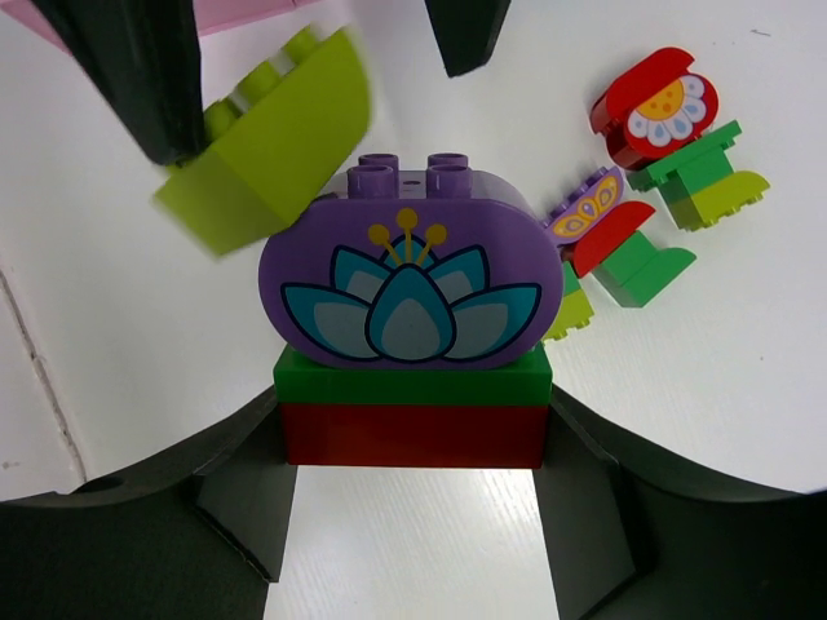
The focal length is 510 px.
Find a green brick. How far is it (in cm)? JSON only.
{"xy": [303, 380], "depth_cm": 11.5}
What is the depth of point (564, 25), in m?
0.342
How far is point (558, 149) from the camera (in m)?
0.344
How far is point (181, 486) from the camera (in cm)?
7.4
